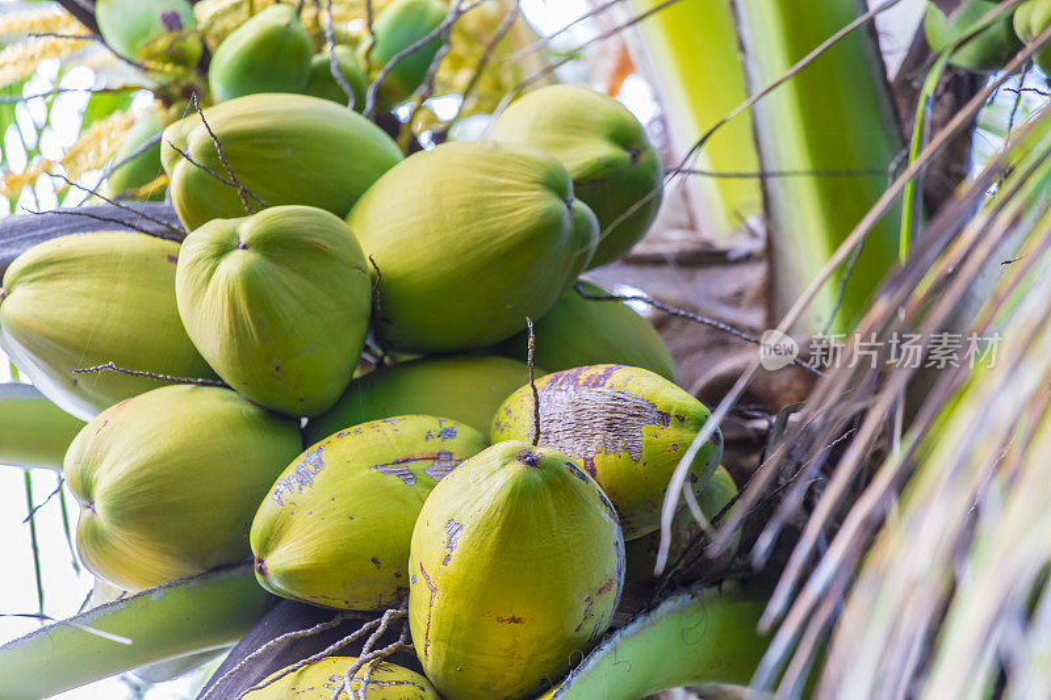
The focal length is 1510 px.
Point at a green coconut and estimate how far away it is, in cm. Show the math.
Position in the image: (470, 242)
Edges: (381, 284), (578, 200)
Apparent size = √((578 - 381)² + (284 - 200)²) = 214 px
Real size ≈ 20.8 cm
Distance from the camera = focal length · real size / apparent size = 1510 · 20.8 / 214 = 146.8 cm
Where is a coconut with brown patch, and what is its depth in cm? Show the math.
Position in the image: (511, 571)
Edges: (469, 698), (553, 451)
Apparent size = √((553 - 469)² + (698 - 451)²) = 261 px
Real size ≈ 21.2 cm
Distance from the camera = focal length · real size / apparent size = 1510 · 21.2 / 261 = 122.7 cm
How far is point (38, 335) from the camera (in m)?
1.462
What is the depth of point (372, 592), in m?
1.320
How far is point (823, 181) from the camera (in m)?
1.843
